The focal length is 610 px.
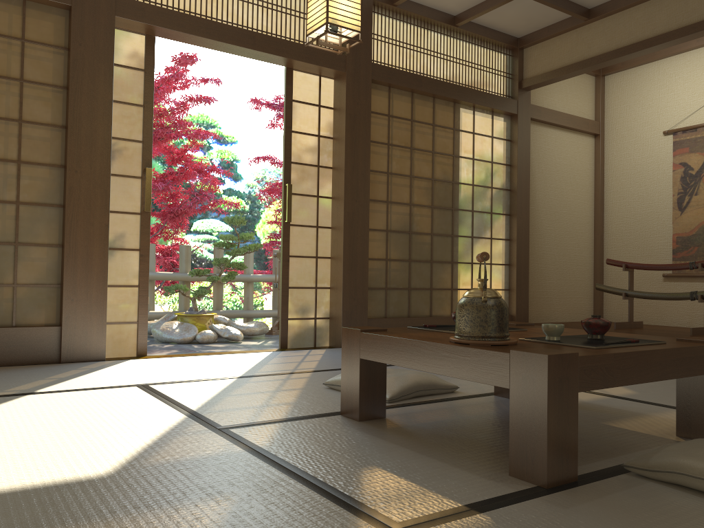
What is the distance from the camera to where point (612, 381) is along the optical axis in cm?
176

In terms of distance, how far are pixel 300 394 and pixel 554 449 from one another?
4.76 ft

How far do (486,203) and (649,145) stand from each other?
2.00 m

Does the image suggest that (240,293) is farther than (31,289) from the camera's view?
Yes

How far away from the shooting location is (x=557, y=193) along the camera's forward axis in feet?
21.4

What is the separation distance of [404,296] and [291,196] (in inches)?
53.5

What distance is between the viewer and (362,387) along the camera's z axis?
2.33 meters

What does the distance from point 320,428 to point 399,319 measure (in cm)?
312

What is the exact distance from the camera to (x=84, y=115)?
3834 millimetres

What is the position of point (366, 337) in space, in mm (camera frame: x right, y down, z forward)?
(56, 275, 2290)

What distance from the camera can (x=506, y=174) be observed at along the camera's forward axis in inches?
240

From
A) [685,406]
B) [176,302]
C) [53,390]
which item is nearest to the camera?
[685,406]

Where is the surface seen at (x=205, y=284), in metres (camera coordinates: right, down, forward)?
(-2.59, 0.37, 10.82)

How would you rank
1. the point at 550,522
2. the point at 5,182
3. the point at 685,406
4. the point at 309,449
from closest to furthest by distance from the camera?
the point at 550,522
the point at 309,449
the point at 685,406
the point at 5,182

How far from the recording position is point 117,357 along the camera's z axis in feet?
13.5

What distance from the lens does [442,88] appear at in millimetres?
5522

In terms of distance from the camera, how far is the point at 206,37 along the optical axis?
169 inches

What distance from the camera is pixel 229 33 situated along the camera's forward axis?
14.4 ft

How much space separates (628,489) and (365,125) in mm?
3893

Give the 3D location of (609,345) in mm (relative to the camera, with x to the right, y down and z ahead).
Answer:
(807, 255, 1911)

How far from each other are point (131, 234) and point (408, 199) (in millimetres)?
2376

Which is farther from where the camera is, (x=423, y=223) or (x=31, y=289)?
(x=423, y=223)

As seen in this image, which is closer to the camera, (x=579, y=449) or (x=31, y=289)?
(x=579, y=449)
